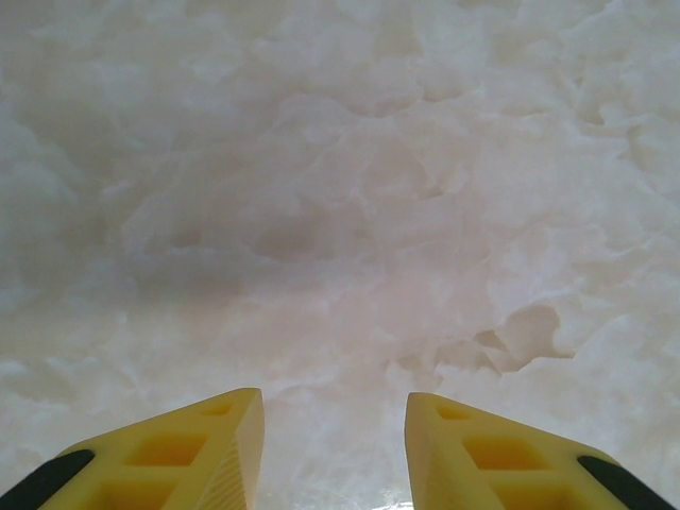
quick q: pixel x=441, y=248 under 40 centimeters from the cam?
yes
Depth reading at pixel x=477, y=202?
18.9 centimeters
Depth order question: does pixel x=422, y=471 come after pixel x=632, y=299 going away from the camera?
no
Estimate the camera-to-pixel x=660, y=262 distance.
19.3 centimeters
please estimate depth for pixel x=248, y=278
18.1 centimeters
